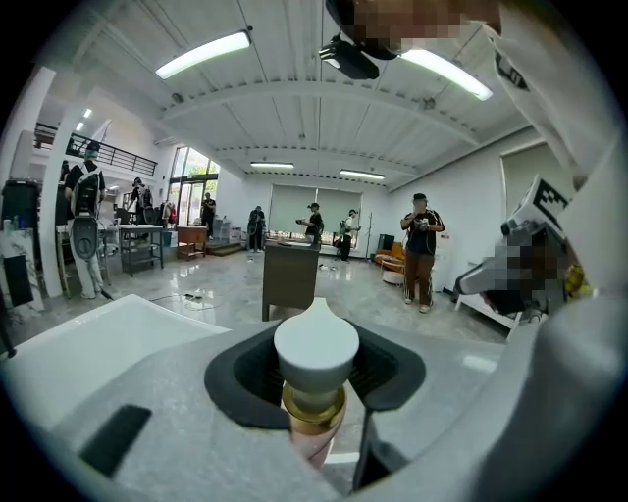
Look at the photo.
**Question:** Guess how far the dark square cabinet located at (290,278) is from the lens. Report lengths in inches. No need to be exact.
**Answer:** Approx. 50in.

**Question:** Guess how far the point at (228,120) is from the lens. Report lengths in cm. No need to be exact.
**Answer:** Approx. 210cm.

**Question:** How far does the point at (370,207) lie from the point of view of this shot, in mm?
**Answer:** Approx. 5007mm.

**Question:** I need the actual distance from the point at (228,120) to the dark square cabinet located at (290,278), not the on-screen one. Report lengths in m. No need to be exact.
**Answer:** Approx. 3.25m.

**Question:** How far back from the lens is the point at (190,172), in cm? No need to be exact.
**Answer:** Approx. 417cm.

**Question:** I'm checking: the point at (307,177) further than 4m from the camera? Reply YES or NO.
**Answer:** YES.

